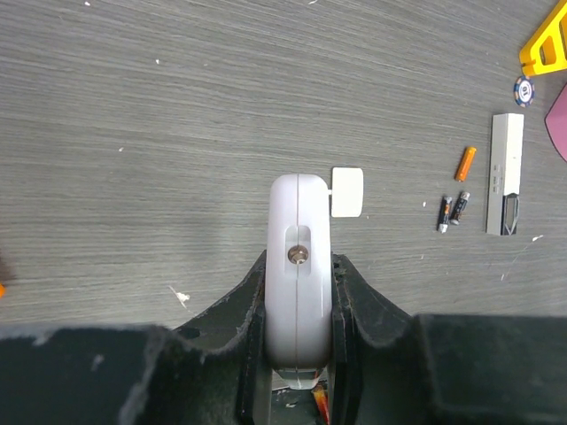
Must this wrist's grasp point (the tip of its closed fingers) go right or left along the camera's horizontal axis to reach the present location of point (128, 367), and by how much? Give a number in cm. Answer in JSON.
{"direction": "left", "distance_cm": 2.2}

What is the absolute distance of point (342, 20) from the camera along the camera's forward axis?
1.184 ft

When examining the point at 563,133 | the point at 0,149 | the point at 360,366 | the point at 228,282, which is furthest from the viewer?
the point at 563,133

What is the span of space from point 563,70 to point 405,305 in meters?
0.415

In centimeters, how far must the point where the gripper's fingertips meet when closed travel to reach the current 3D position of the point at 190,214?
19.4

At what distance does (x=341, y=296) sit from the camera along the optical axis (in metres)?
0.100

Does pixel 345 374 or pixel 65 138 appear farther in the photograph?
pixel 65 138

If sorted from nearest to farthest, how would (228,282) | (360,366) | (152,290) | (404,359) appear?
(404,359) → (360,366) → (152,290) → (228,282)

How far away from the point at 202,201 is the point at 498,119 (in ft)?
1.222

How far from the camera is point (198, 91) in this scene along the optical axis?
0.315 m

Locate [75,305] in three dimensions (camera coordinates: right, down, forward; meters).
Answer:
(-0.154, 0.070, 0.295)

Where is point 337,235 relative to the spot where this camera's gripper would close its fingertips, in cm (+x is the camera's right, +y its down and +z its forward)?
(4.6, 0.4, 23.4)

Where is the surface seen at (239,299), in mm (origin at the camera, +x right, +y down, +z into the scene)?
(-11, 22, 97)

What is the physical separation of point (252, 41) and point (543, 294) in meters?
0.547

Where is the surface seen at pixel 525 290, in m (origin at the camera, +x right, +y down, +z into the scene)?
(0.353, 0.114, 0.527)

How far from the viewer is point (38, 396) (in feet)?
0.105

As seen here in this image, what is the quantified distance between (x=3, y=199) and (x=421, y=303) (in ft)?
1.338

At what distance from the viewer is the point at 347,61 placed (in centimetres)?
36.8

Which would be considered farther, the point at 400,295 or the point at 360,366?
the point at 400,295

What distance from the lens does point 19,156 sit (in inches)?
10.69

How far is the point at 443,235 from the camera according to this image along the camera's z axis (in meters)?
0.446

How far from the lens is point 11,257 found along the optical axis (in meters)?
0.276

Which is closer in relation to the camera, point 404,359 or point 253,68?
point 404,359

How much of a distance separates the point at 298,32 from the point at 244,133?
10.6 centimetres

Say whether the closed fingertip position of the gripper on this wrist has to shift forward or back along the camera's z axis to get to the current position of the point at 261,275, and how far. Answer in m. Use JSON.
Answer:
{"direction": "back", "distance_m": 0.034}

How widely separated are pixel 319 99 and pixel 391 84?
0.292 feet

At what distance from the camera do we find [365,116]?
383 mm
